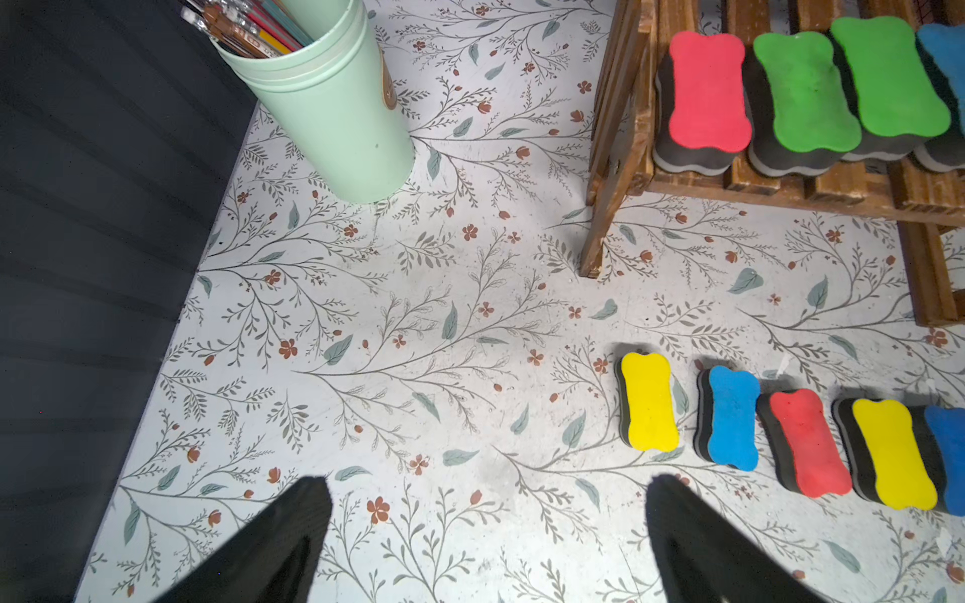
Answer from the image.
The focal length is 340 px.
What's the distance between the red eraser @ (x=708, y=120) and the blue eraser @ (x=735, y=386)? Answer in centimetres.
Estimated: 20.2 centimetres.
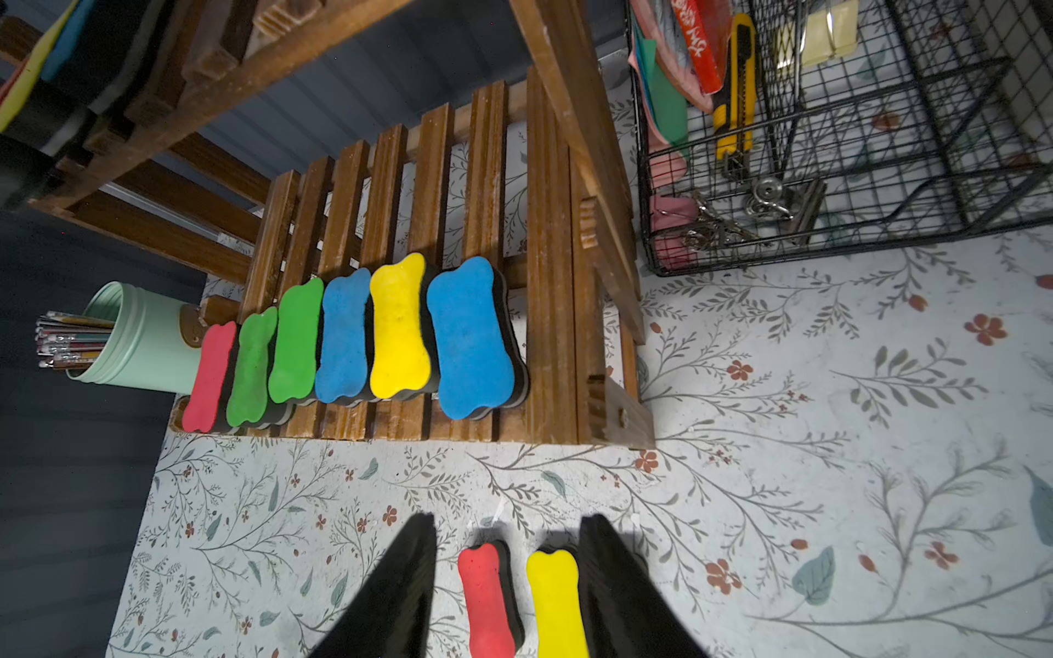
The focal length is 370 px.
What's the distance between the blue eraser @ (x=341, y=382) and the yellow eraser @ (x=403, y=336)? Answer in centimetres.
Estimated: 4.5 centimetres.
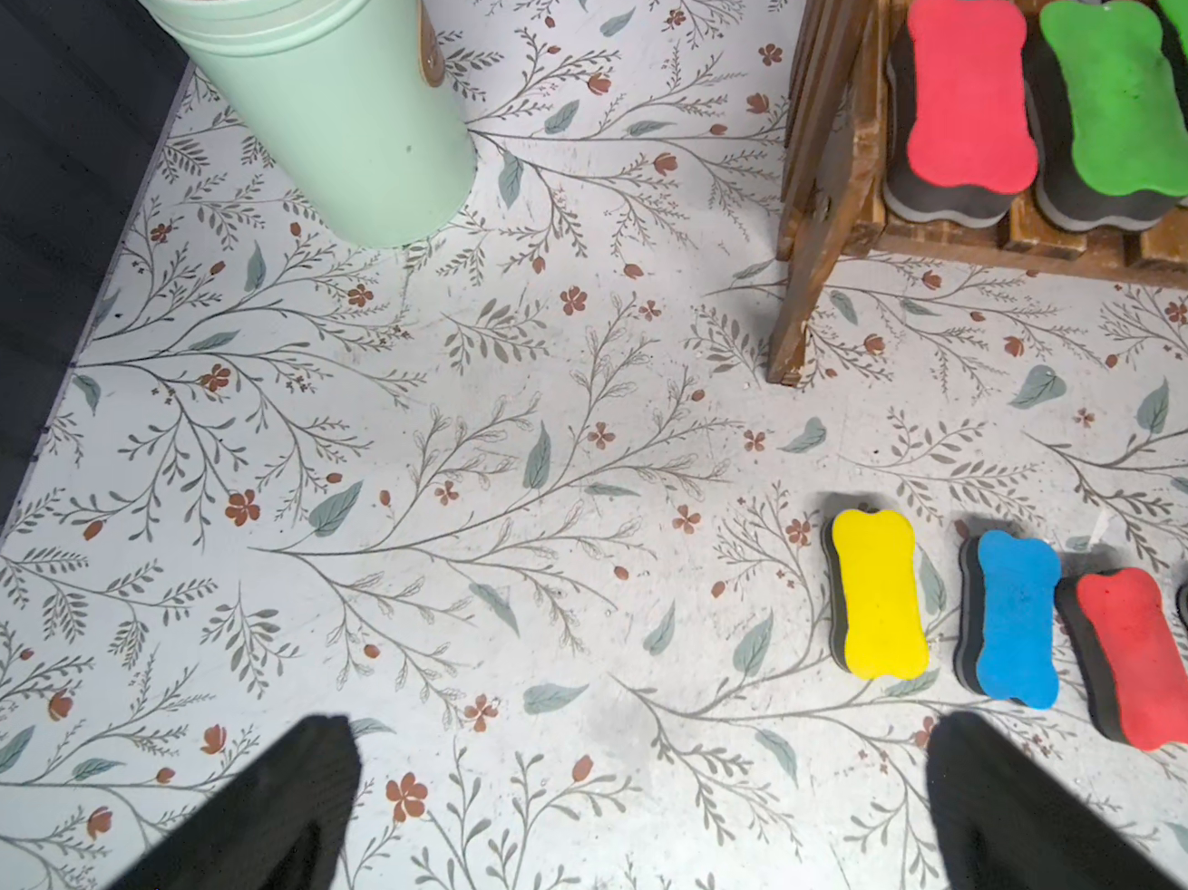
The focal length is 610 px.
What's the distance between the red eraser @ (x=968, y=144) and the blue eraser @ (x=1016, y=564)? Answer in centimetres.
Estimated: 19.7 centimetres.
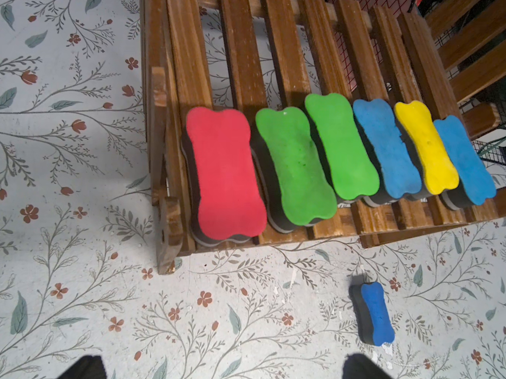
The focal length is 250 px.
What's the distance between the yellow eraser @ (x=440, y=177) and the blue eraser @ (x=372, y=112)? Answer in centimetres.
Estimated: 6.6 centimetres.
